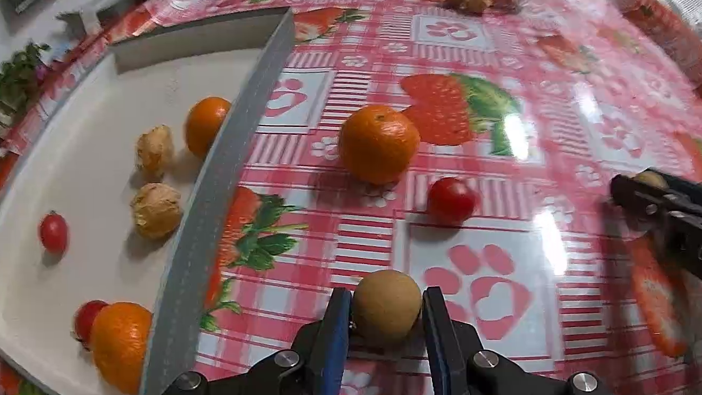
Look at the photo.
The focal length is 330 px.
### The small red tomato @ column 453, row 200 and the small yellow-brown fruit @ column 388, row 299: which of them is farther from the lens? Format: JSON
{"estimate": "small red tomato"}

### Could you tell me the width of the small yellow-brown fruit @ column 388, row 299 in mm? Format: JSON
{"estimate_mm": 22}

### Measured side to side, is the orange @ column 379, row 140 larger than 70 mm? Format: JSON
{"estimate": false}

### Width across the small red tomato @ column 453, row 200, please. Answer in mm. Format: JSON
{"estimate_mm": 22}

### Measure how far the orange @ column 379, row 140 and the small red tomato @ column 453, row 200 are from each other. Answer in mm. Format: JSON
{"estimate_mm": 42}

